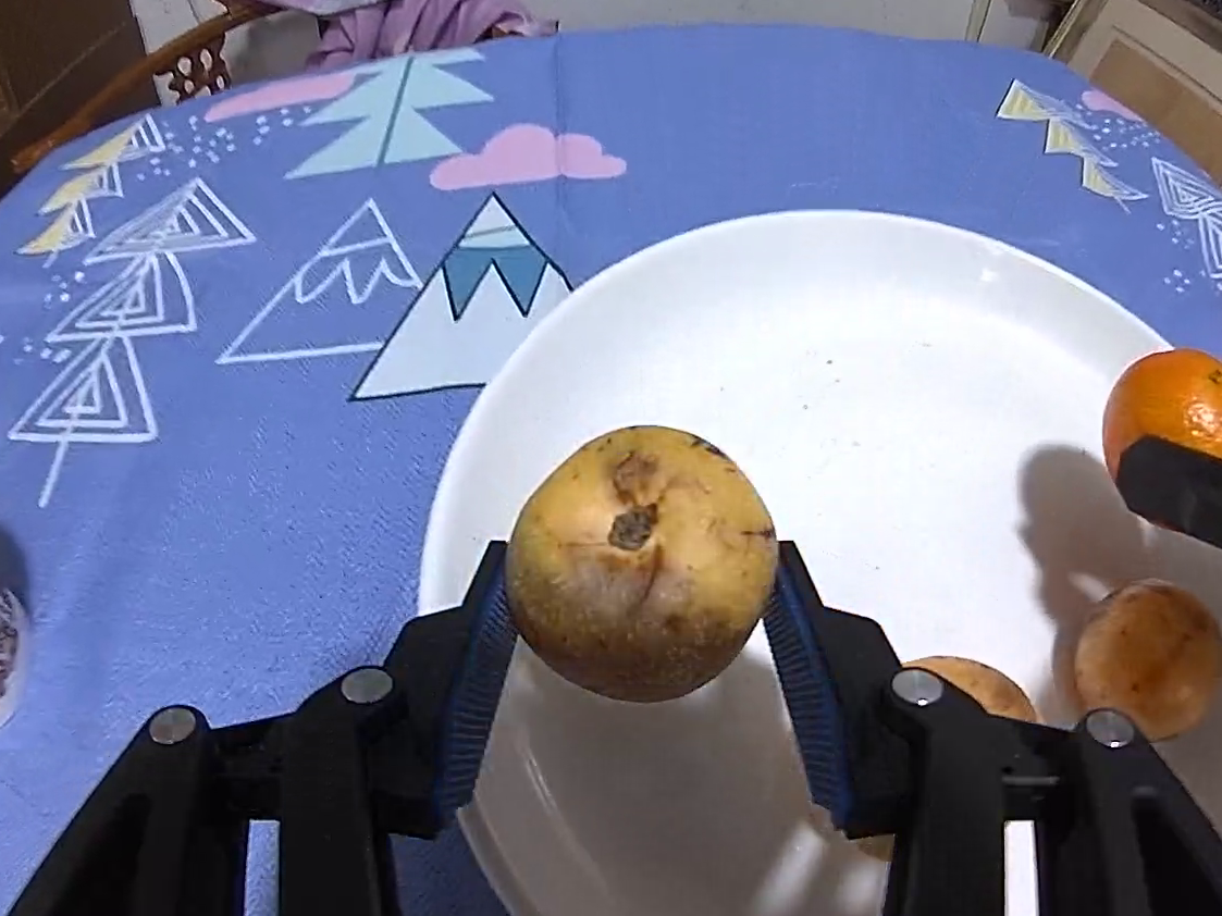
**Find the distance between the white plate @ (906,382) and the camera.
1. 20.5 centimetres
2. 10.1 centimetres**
1

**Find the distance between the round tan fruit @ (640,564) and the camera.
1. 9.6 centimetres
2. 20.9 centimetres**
1

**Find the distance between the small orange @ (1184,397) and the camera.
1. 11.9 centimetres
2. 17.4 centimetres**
1

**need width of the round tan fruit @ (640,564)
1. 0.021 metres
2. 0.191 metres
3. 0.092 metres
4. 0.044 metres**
4

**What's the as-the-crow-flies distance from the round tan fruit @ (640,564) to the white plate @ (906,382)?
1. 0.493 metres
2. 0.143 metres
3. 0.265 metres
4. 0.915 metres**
2

